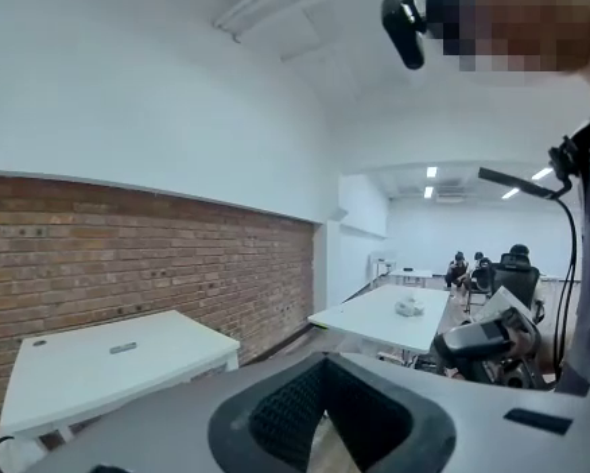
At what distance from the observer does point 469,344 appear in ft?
0.433

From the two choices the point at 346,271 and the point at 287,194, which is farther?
the point at 346,271

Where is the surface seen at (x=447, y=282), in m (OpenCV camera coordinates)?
(3.537, 1.027, 3.875)

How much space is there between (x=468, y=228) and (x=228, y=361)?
5.518 meters

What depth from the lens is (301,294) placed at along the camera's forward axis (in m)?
2.275

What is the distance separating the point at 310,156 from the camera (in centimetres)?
220.4

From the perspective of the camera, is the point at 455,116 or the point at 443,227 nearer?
the point at 455,116

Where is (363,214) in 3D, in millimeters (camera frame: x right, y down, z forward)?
(1304, -432, 3789)

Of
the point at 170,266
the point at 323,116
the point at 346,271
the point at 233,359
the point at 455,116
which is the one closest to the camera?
the point at 233,359

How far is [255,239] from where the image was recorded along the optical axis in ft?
5.616

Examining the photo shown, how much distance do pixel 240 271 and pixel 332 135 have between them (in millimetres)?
2072

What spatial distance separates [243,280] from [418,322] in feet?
4.138

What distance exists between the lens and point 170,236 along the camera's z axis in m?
1.127

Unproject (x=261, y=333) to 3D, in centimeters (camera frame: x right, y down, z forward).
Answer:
(-31.3, 86.8, 172.1)

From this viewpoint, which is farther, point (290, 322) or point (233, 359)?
point (290, 322)

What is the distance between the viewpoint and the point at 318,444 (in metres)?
0.803

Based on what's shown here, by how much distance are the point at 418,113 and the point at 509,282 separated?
205.2 cm

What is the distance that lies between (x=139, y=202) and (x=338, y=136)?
7.608 ft

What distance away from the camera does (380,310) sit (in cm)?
102.1

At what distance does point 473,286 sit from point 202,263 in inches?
142.62

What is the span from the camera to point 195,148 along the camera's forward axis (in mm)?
1128

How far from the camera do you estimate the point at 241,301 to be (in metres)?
1.560

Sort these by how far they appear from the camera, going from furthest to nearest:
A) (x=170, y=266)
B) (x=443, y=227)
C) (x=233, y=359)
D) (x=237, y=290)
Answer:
1. (x=443, y=227)
2. (x=237, y=290)
3. (x=170, y=266)
4. (x=233, y=359)
